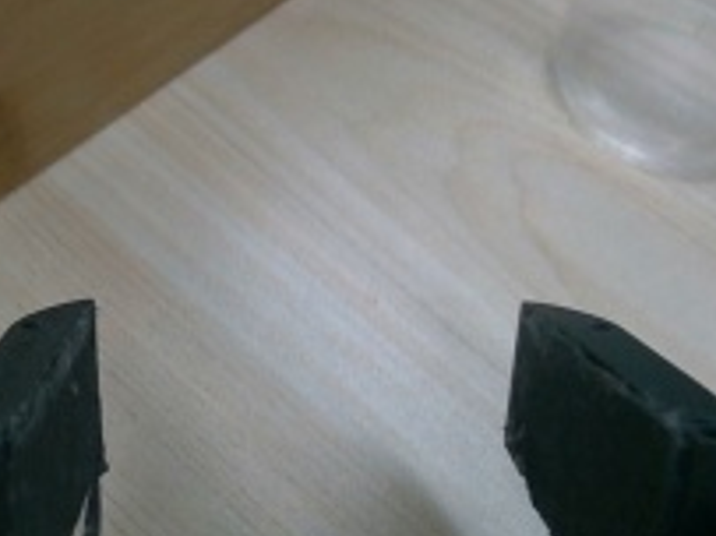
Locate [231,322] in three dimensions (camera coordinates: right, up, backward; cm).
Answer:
(-2.2, -0.9, -13.0)

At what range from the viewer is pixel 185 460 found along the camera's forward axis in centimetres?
11.6

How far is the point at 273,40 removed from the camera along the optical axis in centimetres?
16.7

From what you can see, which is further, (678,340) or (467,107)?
(467,107)

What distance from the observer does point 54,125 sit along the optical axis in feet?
0.437

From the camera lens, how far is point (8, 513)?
0.198 feet

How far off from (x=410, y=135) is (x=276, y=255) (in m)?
0.041

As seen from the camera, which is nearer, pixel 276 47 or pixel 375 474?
pixel 375 474

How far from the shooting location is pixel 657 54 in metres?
0.147

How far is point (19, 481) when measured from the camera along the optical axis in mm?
62

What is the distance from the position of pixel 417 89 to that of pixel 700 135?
5.4 centimetres

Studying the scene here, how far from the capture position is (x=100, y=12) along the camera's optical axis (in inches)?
4.96

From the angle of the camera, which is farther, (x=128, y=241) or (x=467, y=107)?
(x=467, y=107)

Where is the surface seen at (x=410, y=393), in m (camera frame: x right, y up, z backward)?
(0.008, -0.021, -0.129)

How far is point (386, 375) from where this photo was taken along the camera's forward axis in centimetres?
13.0

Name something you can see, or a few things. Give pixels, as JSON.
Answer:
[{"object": "clear cup", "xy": [668, 40]}]

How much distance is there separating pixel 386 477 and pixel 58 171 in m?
0.082

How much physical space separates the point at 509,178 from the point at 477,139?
0.035 ft
